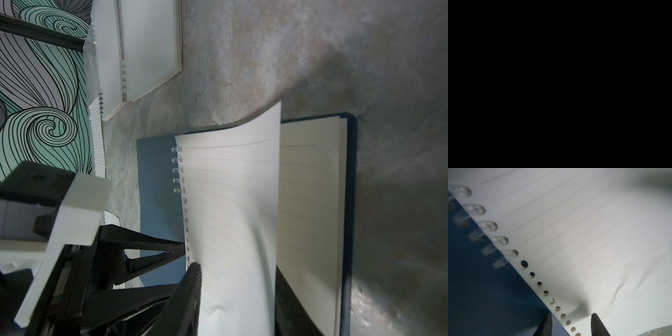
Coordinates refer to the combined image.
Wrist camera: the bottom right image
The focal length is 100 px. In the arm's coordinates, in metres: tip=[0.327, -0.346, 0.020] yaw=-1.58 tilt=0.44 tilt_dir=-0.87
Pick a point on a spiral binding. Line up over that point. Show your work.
Spiral binding: at (481, 209)
Where the gripper would land: (569, 310)
Offset right in the picture ≈ -0.060 m
Offset up in the picture ≈ 0.085 m
Picture right, in the arm's axes = (cos(yaw), sin(yaw)) = (cos(-1.58), sin(-1.58)) = (-0.009, -1.000)
Picture up, in the arm's axes = (-sin(yaw), cos(yaw)) = (1.000, -0.009)
Move = offset right · picture right + offset up · picture up = -0.060 · (-0.009, -1.000) + 0.085 · (1.000, -0.009) = (0.086, 0.059) m
Goal = tip + move = (0.327, -0.346) + (0.086, 0.059) = (0.413, -0.287) m
Distance to move = √(0.086² + 0.059²) = 0.104 m
Lined up to begin with (within 0.02 m)? 0.104 ≥ 0.02, so no
